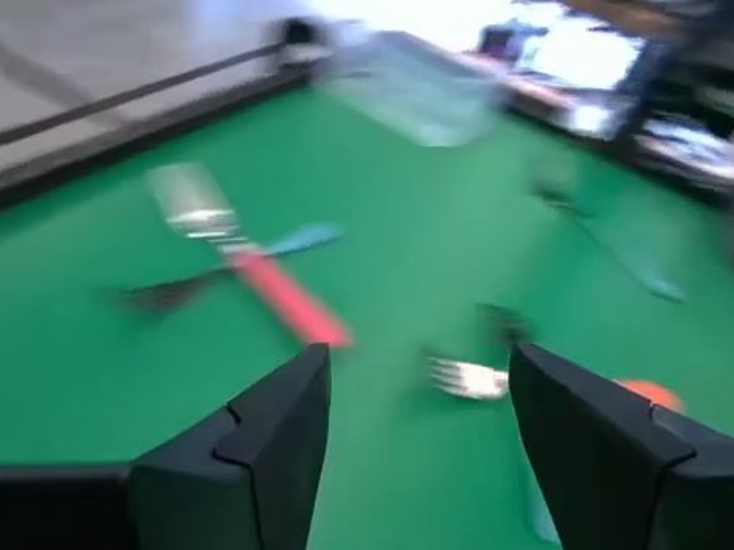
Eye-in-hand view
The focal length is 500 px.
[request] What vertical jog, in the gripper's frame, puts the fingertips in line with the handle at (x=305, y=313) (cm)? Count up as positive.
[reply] -7.0
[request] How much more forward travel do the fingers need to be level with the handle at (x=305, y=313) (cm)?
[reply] 18.7
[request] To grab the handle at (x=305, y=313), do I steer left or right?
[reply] left
